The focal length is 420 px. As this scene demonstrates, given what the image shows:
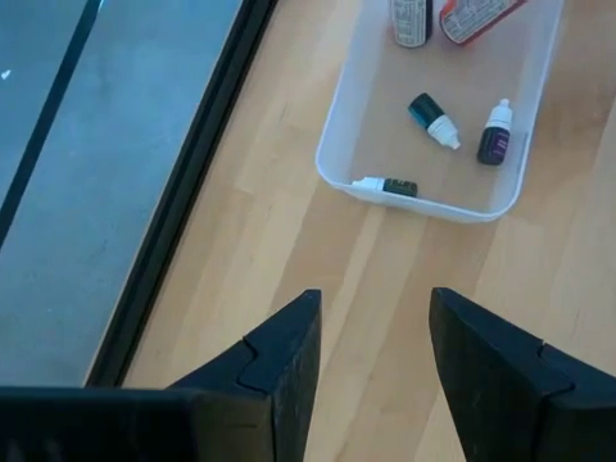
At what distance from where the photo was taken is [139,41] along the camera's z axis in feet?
4.927

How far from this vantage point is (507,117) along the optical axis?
29.7 cm

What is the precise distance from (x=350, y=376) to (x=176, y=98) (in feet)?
4.363

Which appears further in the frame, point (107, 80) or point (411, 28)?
point (107, 80)

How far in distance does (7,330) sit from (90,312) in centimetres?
34.7

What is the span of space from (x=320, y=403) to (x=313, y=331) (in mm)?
244

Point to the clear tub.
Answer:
(339,158)

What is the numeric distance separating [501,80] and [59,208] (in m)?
1.539

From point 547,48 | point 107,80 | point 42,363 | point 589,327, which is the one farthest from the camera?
point 107,80

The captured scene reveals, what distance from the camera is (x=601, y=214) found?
281 millimetres

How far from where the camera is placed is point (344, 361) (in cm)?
30.9

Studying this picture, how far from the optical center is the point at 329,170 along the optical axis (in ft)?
1.014

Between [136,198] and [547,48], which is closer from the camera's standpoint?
[547,48]

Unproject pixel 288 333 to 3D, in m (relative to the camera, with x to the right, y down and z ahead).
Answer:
(-0.004, 0.019, 0.079)

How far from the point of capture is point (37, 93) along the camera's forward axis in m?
1.648

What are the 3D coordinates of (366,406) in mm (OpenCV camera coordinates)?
(43, 128, 299)

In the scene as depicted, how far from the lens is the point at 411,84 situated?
0.335m

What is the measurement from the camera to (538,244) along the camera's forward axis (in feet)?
0.946

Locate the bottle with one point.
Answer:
[474,17]
